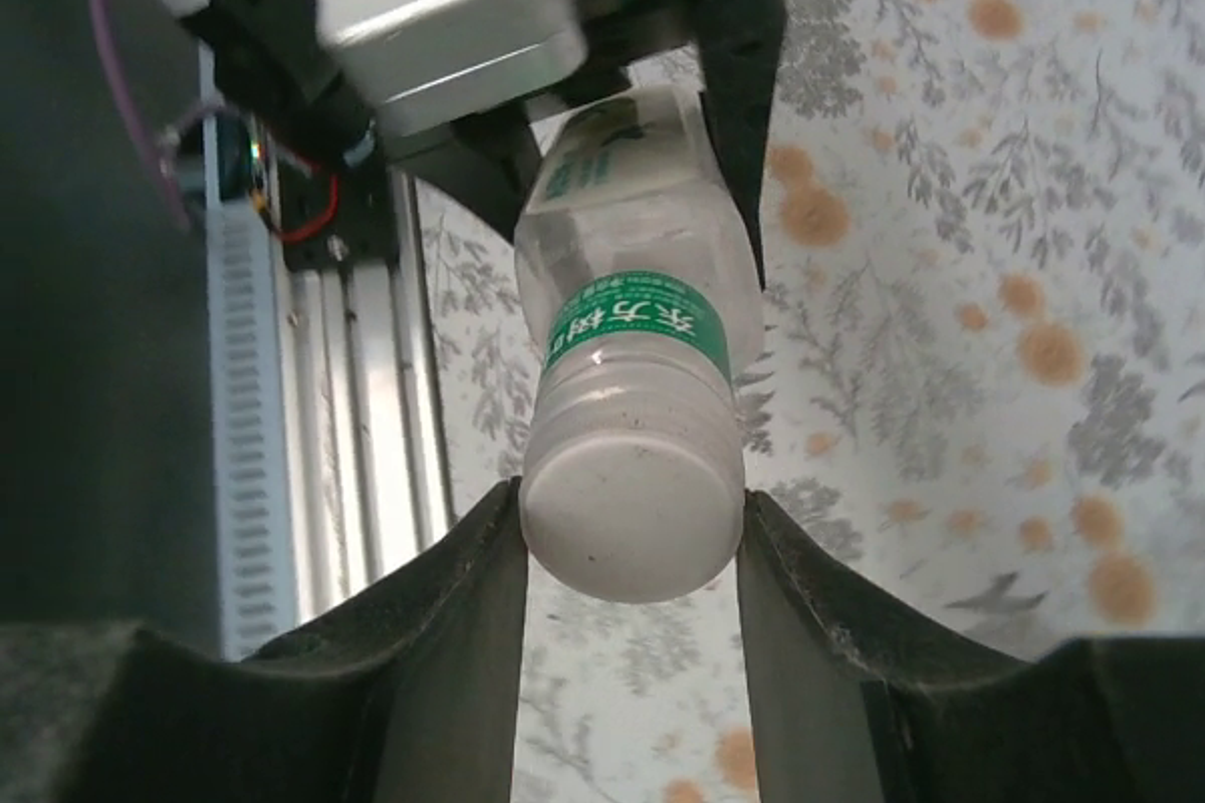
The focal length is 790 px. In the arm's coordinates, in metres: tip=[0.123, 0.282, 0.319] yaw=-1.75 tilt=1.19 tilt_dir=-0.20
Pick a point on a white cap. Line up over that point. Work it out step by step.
White cap: at (631, 500)
Where the gripper would land: (637, 503)
Gap right in the picture ≈ -0.002 m
Gap up in the picture ≈ -0.002 m
Picture right, in the arm's axes = (cos(yaw), sin(yaw)) = (cos(-1.75), sin(-1.75)) = (-0.178, -0.984)
Picture up, in the arm's axes = (-sin(yaw), cos(yaw)) = (0.984, -0.178)
Move = gap right * picture right + gap up * picture up = -0.002 * (-0.178, -0.984) + (-0.002) * (0.984, -0.178) = (-0.002, 0.002) m
New position = tip + move = (0.123, 0.282) + (-0.002, 0.002) = (0.121, 0.284) m
Distance to move = sqrt((-0.002)^2 + 0.002^2) = 0.003 m
Lined up before moving (within 0.02 m)? 0.003 < 0.02, so yes
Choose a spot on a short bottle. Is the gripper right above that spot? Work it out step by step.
Short bottle: at (635, 259)
Where the gripper would land: (637, 503)
Gap right in the picture ≈ 0.000 m
Gap up in the picture ≈ 0.063 m
Picture right, in the arm's axes = (cos(yaw), sin(yaw)) = (cos(-1.75), sin(-1.75)) = (-0.178, -0.984)
Picture up, in the arm's axes = (-sin(yaw), cos(yaw)) = (0.984, -0.178)
Move = gap right * picture right + gap up * picture up = 0.000 * (-0.178, -0.984) + 0.063 * (0.984, -0.178) = (0.062, -0.011) m
New position = tip + move = (0.123, 0.282) + (0.062, -0.011) = (0.185, 0.271) m
Distance to move = sqrt(0.062^2 + (-0.011)^2) = 0.063 m
Lined up (within 0.02 m)? 0.063 >= 0.02, so no
